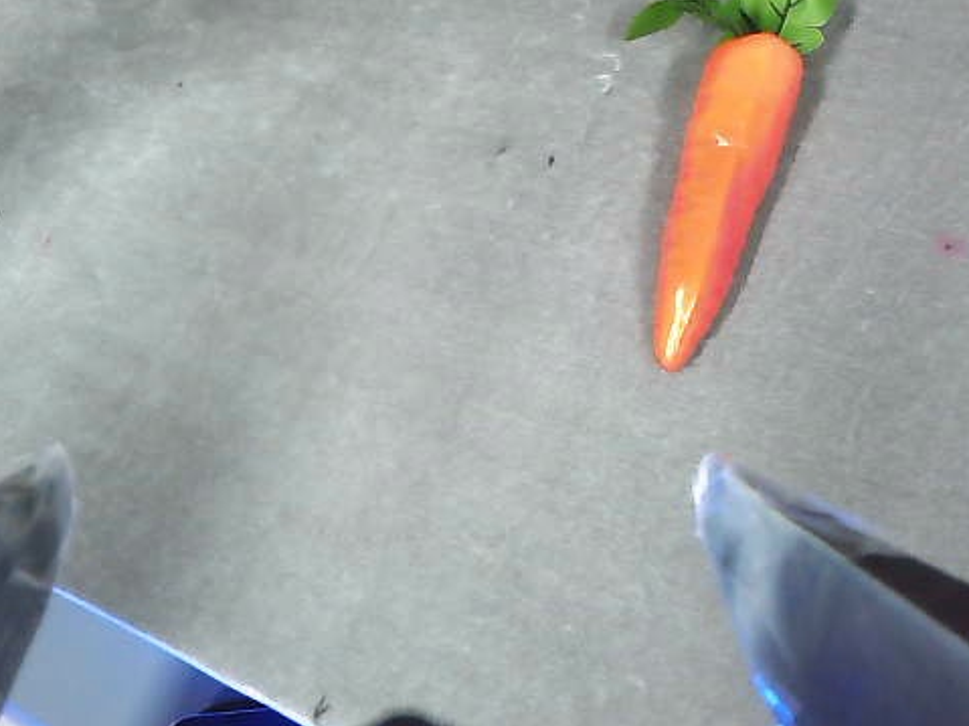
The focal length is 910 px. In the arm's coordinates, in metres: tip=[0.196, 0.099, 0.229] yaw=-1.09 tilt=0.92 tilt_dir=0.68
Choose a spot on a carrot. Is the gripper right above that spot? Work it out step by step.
Carrot: at (783, 3)
Where the gripper would land: (545, 684)
Error right in the picture: about 0.123 m
Error up in the picture: about 0.255 m
Picture right, in the arm's axes = (cos(yaw), sin(yaw)) = (cos(-1.09), sin(-1.09)) = (0.462, -0.887)
Picture up, in the arm's axes = (-sin(yaw), cos(yaw)) = (0.887, 0.462)
Move = error right * picture right + error up * picture up = 0.123 * (0.462, -0.887) + 0.255 * (0.887, 0.462) = (0.283, 0.009) m
Target = tip + move = (0.196, 0.099) + (0.283, 0.009) = (0.479, 0.108) m
Length of the move = sqrt(0.283^2 + 0.009^2) = 0.283 m
Lined up (within 0.02 m)? 0.283 >= 0.02, so no
